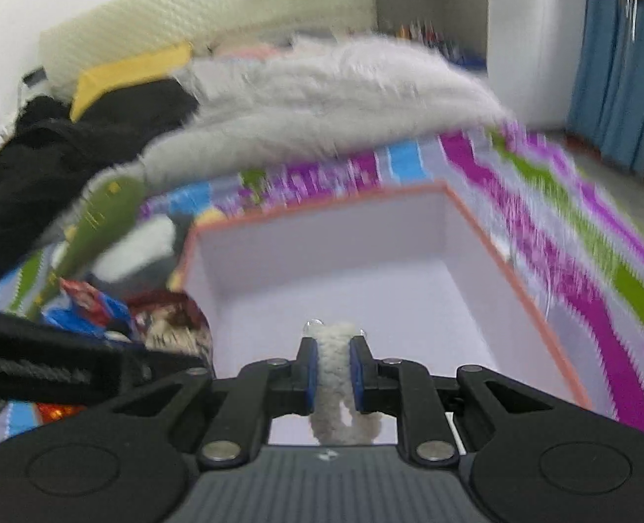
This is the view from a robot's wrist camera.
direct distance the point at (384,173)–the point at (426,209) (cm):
22.1
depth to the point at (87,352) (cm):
8.7
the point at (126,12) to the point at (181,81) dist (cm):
100.9
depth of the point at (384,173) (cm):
62.3
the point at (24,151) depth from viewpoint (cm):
55.9
